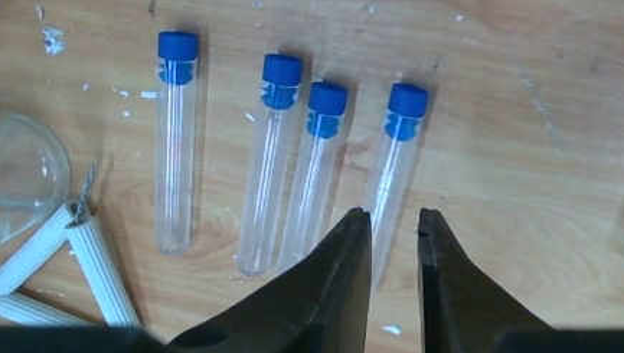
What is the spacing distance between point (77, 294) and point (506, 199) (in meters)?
0.18

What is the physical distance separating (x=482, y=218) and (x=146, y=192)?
0.421 feet

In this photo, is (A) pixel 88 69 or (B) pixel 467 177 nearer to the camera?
(B) pixel 467 177

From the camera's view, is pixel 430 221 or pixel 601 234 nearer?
pixel 430 221

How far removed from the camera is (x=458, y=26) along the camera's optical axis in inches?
7.72

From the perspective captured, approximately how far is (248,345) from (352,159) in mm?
152

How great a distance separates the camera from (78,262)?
271 millimetres

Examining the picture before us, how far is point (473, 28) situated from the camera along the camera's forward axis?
0.20 m

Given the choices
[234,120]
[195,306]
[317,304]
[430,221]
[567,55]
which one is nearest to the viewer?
[317,304]

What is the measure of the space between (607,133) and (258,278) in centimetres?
14.1

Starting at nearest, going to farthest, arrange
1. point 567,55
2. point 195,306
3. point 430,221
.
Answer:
1. point 430,221
2. point 567,55
3. point 195,306

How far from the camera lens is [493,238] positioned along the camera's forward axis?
0.706 ft

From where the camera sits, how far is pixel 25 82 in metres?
0.25

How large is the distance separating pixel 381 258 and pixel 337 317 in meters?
0.14

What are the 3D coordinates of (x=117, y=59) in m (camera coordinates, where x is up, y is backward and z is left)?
(0.043, -0.238, 0.069)

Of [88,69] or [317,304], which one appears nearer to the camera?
[317,304]

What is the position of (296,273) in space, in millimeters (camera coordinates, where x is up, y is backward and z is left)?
(-16, -105, 2)

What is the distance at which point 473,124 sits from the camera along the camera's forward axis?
205 mm

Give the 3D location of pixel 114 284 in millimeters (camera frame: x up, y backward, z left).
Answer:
(-42, -260, 75)

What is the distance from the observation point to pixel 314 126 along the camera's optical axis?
212 millimetres

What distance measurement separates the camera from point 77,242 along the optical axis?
250mm

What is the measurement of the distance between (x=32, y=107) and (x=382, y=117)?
0.446 feet

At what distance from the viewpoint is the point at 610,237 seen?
20.2 centimetres
